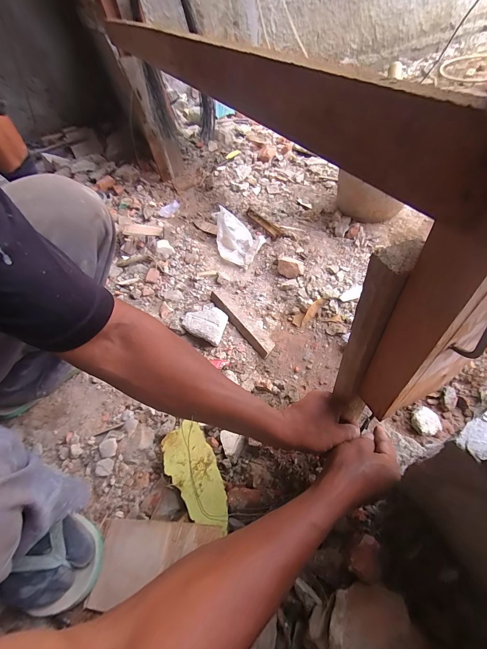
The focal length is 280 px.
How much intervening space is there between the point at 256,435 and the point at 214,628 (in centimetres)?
17.6

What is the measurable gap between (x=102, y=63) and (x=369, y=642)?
186.3 centimetres

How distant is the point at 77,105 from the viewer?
131.4cm

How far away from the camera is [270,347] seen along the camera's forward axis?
0.585 metres

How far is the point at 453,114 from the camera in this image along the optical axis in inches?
5.08

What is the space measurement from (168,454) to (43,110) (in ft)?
5.517

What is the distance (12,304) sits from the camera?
0.222m

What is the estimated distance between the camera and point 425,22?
1.569 metres

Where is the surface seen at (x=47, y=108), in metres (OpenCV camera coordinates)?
(-0.914, -1.008, 1.303)

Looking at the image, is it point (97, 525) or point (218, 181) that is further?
point (218, 181)

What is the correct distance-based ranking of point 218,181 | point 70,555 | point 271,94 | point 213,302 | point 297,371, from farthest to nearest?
point 218,181, point 213,302, point 297,371, point 70,555, point 271,94

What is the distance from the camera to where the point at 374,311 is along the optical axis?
240 millimetres

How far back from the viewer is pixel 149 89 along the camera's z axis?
2.772 ft

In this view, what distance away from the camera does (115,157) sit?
3.744 feet

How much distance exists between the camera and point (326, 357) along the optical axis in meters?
0.573

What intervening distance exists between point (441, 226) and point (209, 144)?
1187mm

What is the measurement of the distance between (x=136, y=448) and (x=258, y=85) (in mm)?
528

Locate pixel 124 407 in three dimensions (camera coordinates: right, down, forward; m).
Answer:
(-0.234, 0.163, 0.549)

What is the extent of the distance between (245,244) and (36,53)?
1.331 m

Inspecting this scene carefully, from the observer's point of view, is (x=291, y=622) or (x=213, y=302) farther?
(x=213, y=302)

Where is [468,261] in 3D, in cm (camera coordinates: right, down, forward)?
(12.8, -3.6, 15.9)

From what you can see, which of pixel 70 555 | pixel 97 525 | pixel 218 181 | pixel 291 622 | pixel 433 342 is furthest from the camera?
pixel 218 181

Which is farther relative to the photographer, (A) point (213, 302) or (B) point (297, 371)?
(A) point (213, 302)
